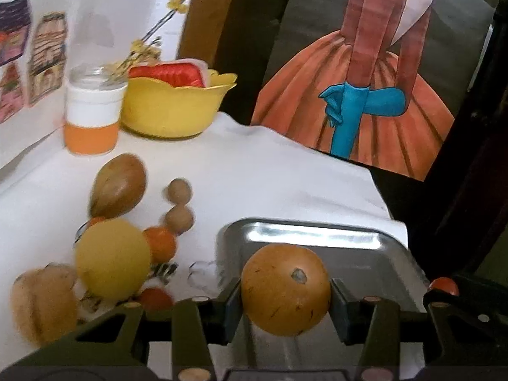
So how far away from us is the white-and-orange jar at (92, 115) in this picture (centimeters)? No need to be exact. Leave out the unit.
31
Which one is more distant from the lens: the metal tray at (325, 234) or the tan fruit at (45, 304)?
metal tray
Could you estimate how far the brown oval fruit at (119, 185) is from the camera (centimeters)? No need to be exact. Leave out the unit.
26
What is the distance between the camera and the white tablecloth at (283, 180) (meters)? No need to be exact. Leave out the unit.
0.46
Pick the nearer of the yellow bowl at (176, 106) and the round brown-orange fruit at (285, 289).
round brown-orange fruit
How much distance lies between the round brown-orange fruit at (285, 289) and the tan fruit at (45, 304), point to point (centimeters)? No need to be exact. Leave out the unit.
14
